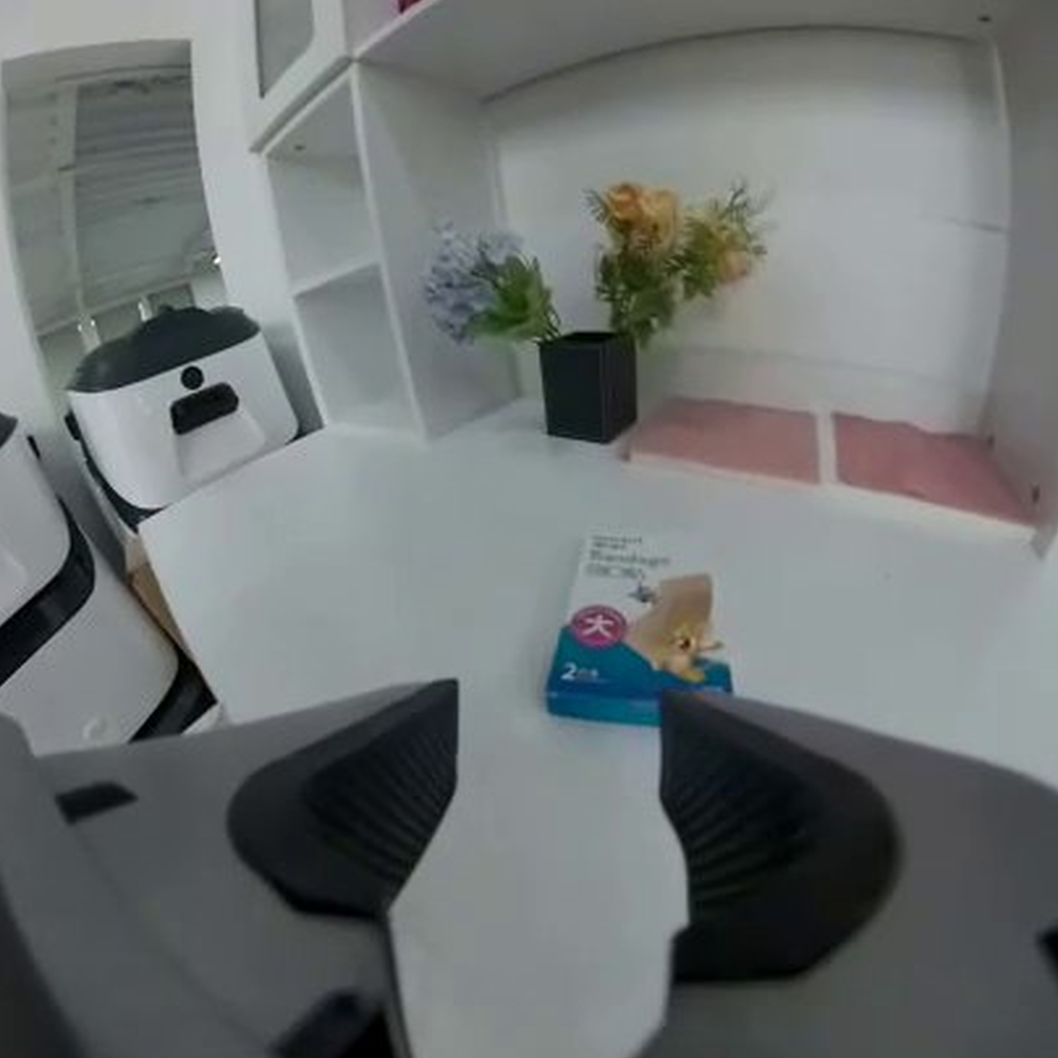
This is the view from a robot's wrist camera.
[request] Would you say the box at [640, 635] is wider than 40mm?
(A) No (B) Yes
[reply] B
[request] distance from camera to the box at [640, 635]?
(A) 300mm (B) 140mm (C) 205mm
[reply] C
